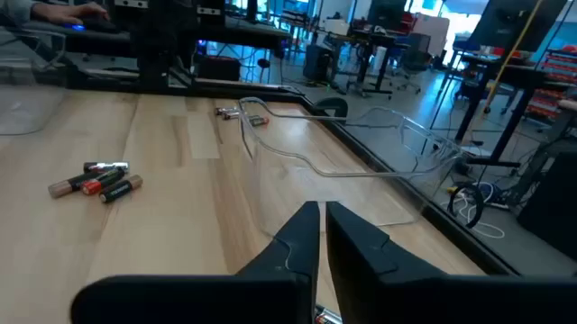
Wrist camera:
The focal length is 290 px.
The spot at (339, 52) to the spot at (526, 137), how far? Answer in centimeters. Round it. Use a full sentence. -> Between the spot at (339, 52) and the spot at (526, 137), the distance is 278 cm.
The spot at (87, 39) to the spot at (157, 233), how far? Answer in centimeters. Round it. Use a full sentence. -> Between the spot at (87, 39) and the spot at (157, 233), the distance is 85 cm.
The spot at (22, 99) to the spot at (310, 31), how far? Answer in centimeters. Round it. Use a full sentence. -> Between the spot at (22, 99) and the spot at (310, 31), the distance is 452 cm.
Let me know the depth of the spot at (464, 180). Answer in centimeters. Round it. Use a full sentence. -> The spot at (464, 180) lies at roughly 262 cm from the camera.
At what distance from the camera does the spot at (310, 31) appear? Answer in centimeters. Round it. Use a full sentence. -> Relative to the camera, the spot at (310, 31) sits at a depth of 451 cm.
Farther one, the spot at (157, 233) or the spot at (87, 39)? Use a full sentence. -> Between the spot at (87, 39) and the spot at (157, 233), the one that lies farther from the camera is the spot at (87, 39).
Of the two, the spot at (339, 52) and the spot at (526, 137), which one is farther back? Use a full sentence. -> Between the spot at (339, 52) and the spot at (526, 137), the more distant from the lens is the spot at (339, 52).
What's the distance from my viewpoint to the spot at (22, 99)? Answer in centimeters. Round it. Use a full sentence. -> The z-distance from the camera to the spot at (22, 99) is 51 cm.
